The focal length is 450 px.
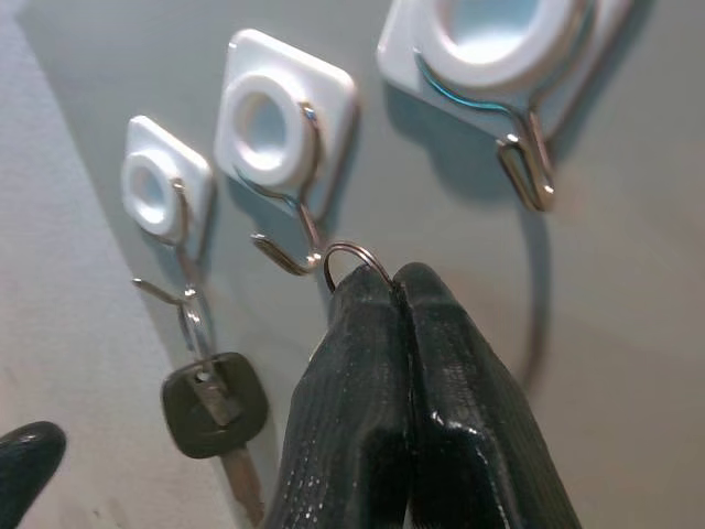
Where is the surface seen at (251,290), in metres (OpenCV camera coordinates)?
(-0.035, 0.011, 0.153)

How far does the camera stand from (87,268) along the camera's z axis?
23.5cm

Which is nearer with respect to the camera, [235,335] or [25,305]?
[235,335]

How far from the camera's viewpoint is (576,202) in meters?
0.086

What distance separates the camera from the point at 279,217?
13.3 cm

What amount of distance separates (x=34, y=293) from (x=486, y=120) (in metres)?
0.325

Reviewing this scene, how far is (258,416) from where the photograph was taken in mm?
146

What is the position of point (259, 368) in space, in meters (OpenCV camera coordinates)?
(-0.034, 0.040, 0.163)

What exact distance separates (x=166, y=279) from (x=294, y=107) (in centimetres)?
10.9

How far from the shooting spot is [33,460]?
14.3cm

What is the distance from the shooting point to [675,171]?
0.248 feet

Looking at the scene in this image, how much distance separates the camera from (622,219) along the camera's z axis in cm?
8.2

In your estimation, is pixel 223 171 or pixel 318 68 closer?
pixel 318 68

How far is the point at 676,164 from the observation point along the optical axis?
7.5 centimetres

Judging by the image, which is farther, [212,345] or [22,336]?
[22,336]

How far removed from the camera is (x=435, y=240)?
10.6 centimetres

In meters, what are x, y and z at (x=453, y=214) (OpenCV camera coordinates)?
(0.023, -0.010, 0.101)

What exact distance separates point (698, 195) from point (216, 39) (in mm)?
123

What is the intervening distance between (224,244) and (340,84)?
0.075 meters

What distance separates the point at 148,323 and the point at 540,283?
18.2cm

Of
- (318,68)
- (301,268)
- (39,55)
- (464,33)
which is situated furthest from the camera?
(39,55)

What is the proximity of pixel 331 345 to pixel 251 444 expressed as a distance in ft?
0.422

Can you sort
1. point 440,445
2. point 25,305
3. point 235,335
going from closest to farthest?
point 440,445, point 235,335, point 25,305
